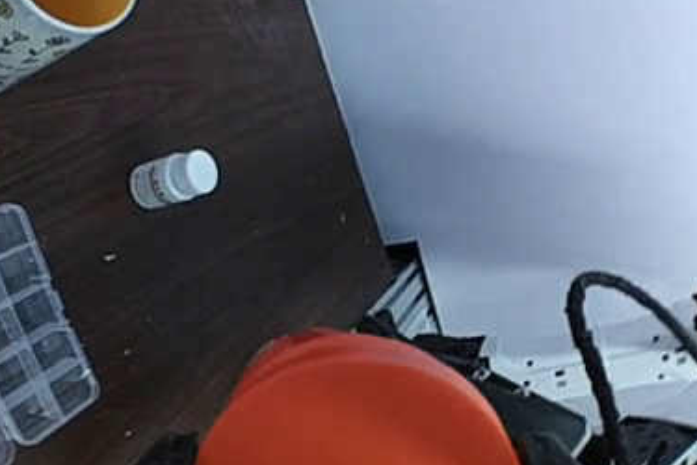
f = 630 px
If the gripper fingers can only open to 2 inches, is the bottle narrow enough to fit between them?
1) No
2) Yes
2)
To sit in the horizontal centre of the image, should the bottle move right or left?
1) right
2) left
1)
